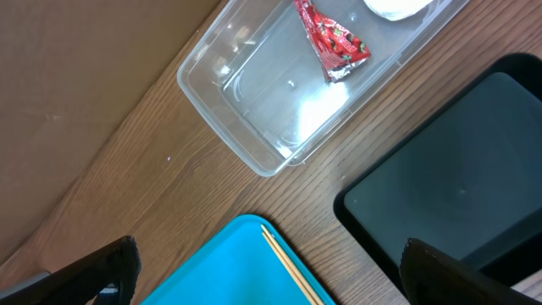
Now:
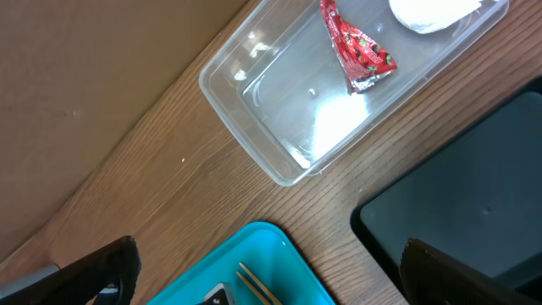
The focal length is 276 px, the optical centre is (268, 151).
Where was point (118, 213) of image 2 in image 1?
[108, 215]
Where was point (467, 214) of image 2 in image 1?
[446, 194]
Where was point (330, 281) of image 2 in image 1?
[319, 268]
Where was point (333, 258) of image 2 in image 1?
[320, 245]
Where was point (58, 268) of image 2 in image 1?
[50, 273]
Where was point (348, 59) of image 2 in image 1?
[323, 49]
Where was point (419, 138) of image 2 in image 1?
[396, 123]
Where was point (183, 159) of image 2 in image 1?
[168, 158]
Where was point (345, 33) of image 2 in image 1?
[320, 24]
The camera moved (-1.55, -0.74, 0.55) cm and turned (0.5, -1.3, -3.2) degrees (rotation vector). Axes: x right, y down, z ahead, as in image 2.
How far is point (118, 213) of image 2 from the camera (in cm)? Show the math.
In image 1: (108, 215)
Lens distortion: small
Corrected for the turn = (108, 215) rotated by (-0.5, 1.3, 3.2) degrees = (113, 208)
Parallax in x = 113 - 118 = -5 px, too small to triangulate
Estimated depth ~ 53.6 cm
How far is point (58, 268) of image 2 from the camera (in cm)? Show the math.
In image 1: (50, 273)
Lens distortion: small
Corrected for the turn = (50, 273) rotated by (-0.5, 1.3, 3.2) degrees = (53, 262)
Parallax in y = 262 - 268 = -6 px, too small to triangulate
Estimated depth ~ 59.4 cm
